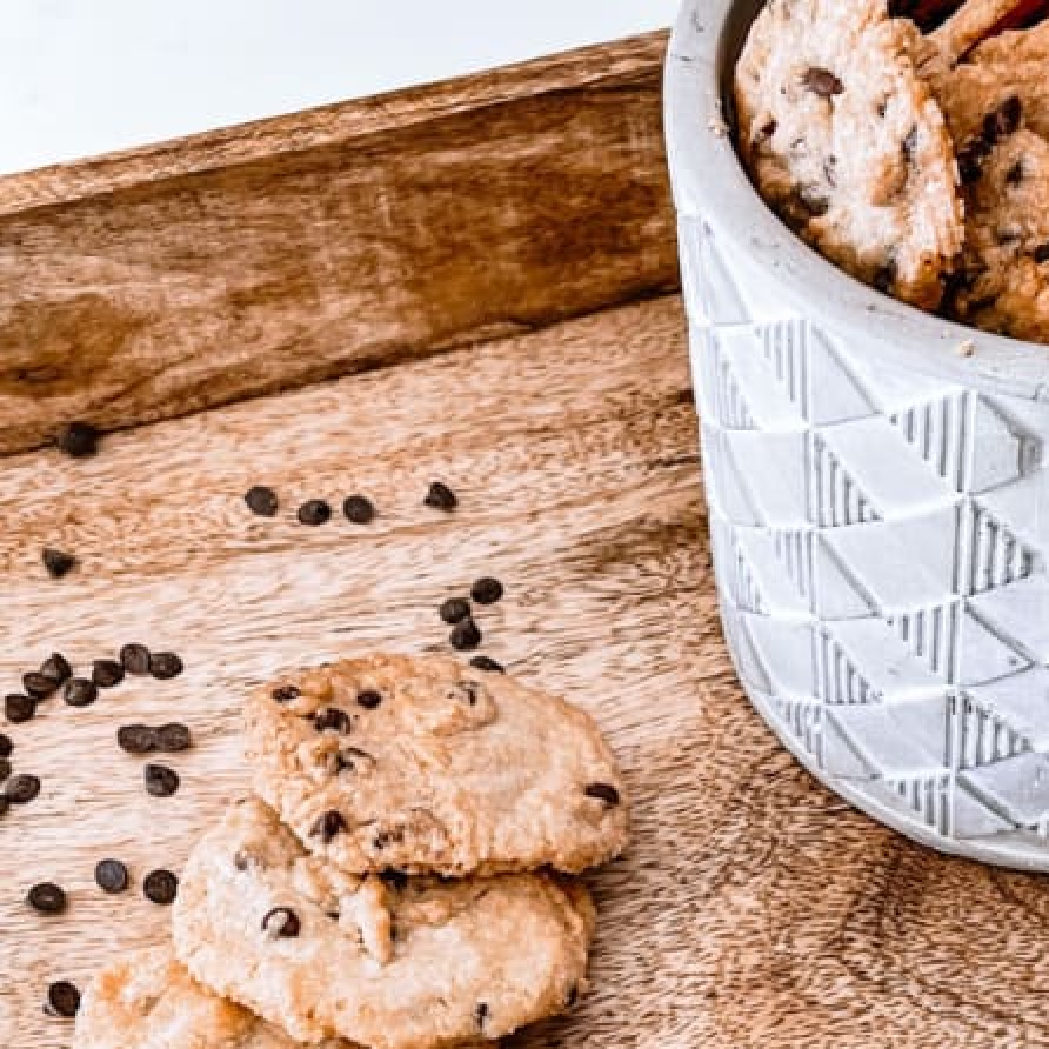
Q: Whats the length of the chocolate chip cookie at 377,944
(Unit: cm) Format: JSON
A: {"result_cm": 6.1}
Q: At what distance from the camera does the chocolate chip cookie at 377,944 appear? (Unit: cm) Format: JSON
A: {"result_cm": 46.7}
